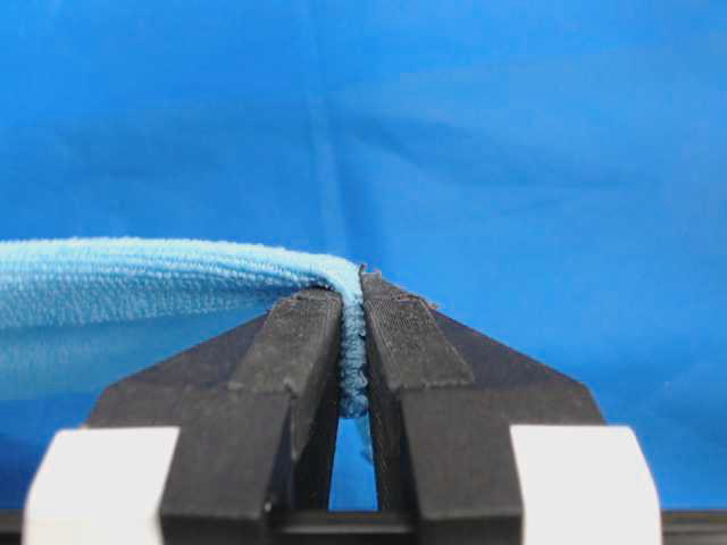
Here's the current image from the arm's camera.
Point (616, 412) is at a depth of 32.4 centimeters.
The picture puts point (201, 24) at a depth of 39.2 centimeters.
Looking through the camera, point (481, 240) is about 35.1 centimeters away.
The Euclidean distance from point (616, 412) to point (481, 240) measures 10.0 centimeters.
The distance from the camera to point (227, 85) is 37.9 centimeters.
